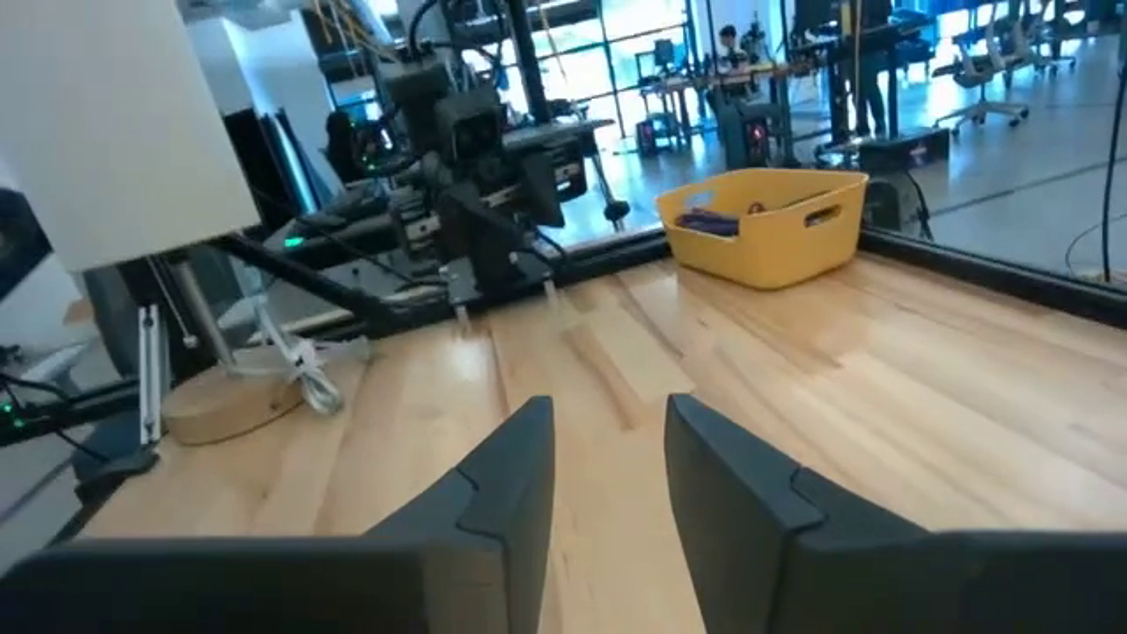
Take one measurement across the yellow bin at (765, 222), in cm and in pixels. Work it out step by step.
True size ≈ 19.6 cm
Opposite edges: (664, 228), (860, 228)
Apparent size = 860 - 664 = 196 px
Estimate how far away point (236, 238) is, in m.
0.589
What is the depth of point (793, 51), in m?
4.245
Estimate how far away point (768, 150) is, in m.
4.654
